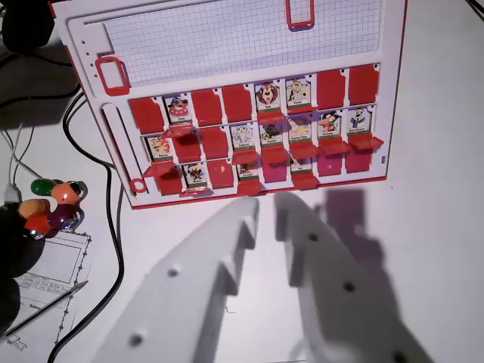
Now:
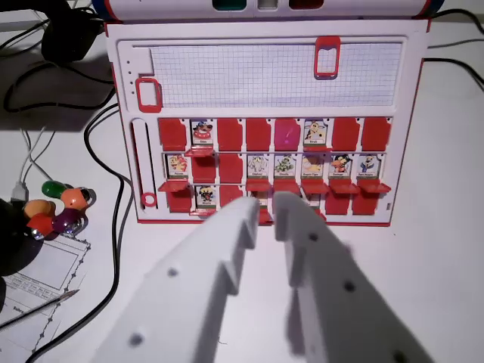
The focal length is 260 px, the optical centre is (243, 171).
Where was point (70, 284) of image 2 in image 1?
[78, 277]
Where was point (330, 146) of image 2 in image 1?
[315, 104]
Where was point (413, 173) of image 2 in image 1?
[408, 120]
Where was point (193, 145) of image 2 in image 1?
[171, 124]
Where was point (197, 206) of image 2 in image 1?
[188, 186]
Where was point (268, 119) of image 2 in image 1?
[245, 84]
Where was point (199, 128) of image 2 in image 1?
[174, 104]
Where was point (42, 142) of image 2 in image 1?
[23, 139]
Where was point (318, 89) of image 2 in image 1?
[295, 43]
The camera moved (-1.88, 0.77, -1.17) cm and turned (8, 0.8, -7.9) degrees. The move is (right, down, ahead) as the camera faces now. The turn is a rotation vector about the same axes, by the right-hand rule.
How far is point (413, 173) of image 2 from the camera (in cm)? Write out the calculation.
Match in image 1: (408, 120)
Lens distortion: small
Corrected for the turn = (408, 120) rotated by (-8, -0.8, 7.9) degrees = (404, 179)
Disparity in x = 404 − 413 = -9 px, too small to triangulate
Depth ≈ 35.2 cm
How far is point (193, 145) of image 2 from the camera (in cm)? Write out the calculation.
Match in image 1: (171, 124)
Lens distortion: small
Corrected for the turn = (171, 124) rotated by (-8, -0.8, 7.9) degrees = (173, 151)
Disparity in x = 173 − 193 = -20 px
Pixels from centre = 173 − 243 = -70 px
Depth = (focal length × move right − pixels from centre × move ahead) / disparity = (260 × (-1.88) − (-70) × (-1.17)) / (-20) = (-488.8 − 81.9) / (-20) = -570.7 / (-20) = 28.5 cm
